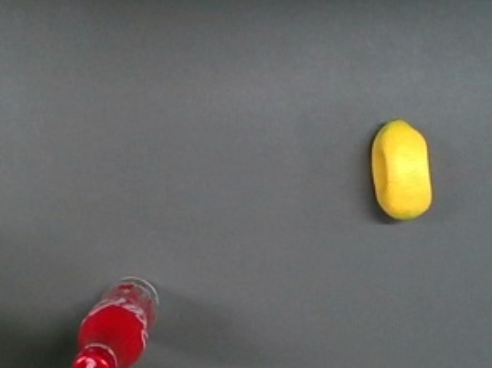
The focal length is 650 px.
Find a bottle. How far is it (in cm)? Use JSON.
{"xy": [114, 332], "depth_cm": 47.1}
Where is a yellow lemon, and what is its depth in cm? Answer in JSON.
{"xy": [399, 147], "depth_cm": 54.0}
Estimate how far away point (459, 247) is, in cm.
59.0
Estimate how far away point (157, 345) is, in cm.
61.6
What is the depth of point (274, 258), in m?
0.602
